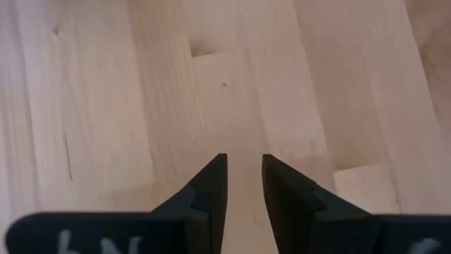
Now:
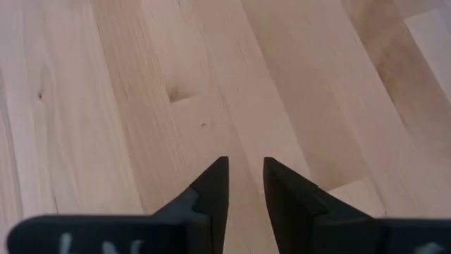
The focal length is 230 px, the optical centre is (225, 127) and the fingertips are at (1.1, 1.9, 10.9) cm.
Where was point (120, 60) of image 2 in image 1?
[144, 5]
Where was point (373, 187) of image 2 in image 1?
[388, 173]
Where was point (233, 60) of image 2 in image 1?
[264, 19]
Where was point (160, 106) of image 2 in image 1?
[181, 60]
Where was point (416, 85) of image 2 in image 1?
out of view
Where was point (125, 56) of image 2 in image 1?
[149, 2]
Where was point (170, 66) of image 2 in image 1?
[197, 18]
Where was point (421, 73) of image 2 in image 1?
out of view
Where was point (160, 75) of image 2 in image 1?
[184, 27]
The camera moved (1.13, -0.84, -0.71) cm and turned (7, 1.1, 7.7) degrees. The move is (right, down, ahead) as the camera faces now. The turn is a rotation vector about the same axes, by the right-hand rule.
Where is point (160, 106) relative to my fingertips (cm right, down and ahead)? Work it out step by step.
Match in image 1: (181, 60)
Lens distortion: small
With the camera's turn undone = (181, 60) rotated by (-7, -1.1, -7.7) degrees = (171, 96)
Shift in x = 171 − 160 = 11 px
Pixels from centre = 171 − 225 = -54 px
Depth = (focal length × move right − pixels from centre × move ahead) ÷ shift = (230 × 1.13 − (-54) × (-0.71)) ÷ 11 = (259.9 − 38.34) ÷ 11 = 221.56 ÷ 11 = 20.1 cm
Right of the camera = (x − centre x) × depth ÷ focal length = (160 − 225) × 20.1 ÷ 230 = -5.7 cm
Down from the camera = (y − centre y) × depth ÷ focal length = (106 − 127) × 20.1 ÷ 230 = -1.8 cm
From the fingertips = (right, down, depth) − fingertips = (-5.7, -1.8, 20.1) − (1.1, 1.9, 10.9) = (-6.8, -3.7, 9.2) cm
If I closed now, would that point be between the fingertips? no
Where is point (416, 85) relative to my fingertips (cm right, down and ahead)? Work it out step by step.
Match in image 1: out of view, so can't triangulate
Estimated depth ≈ 20.5 cm
Right of the camera ≈ 17.2 cm
Down from the camera ≈ -3.8 cm
From the fingertips = (right, down, depth) − fingertips = (17.2, -3.8, 20.5) − (1.1, 1.9, 10.9) = (16.1, -5.7, 9.6) cm
If I closed now, would that point be between the fingertips? no
